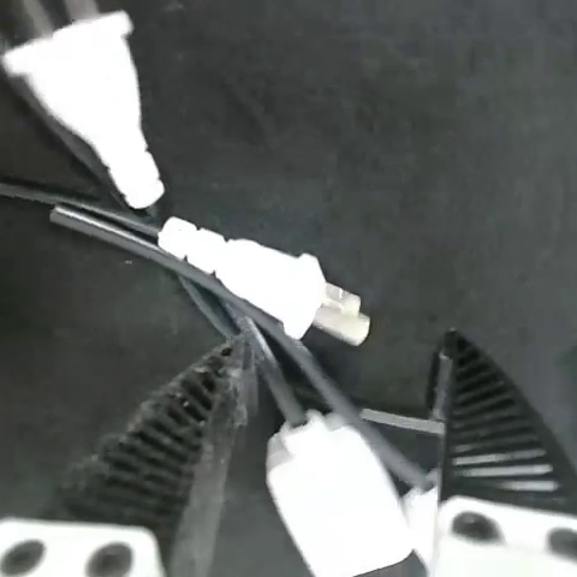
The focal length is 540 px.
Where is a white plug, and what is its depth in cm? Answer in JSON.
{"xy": [327, 493], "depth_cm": 16.0}
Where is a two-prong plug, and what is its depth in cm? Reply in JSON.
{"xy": [261, 277], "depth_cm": 13.9}
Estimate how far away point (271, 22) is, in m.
0.12
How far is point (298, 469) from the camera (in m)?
0.16
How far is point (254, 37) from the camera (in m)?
0.12
